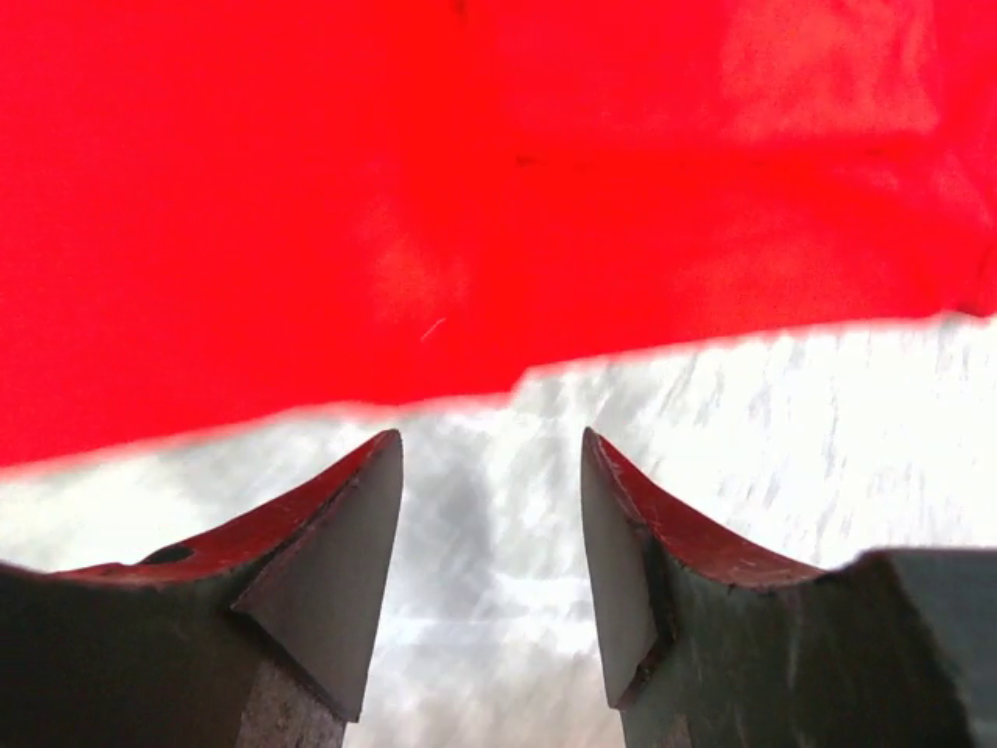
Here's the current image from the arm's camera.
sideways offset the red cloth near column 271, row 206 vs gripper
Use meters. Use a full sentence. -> In the left-right direction, the red cloth near column 271, row 206 is displaced from the claw by 0.069 m to the left.
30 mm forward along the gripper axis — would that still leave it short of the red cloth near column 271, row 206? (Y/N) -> Y
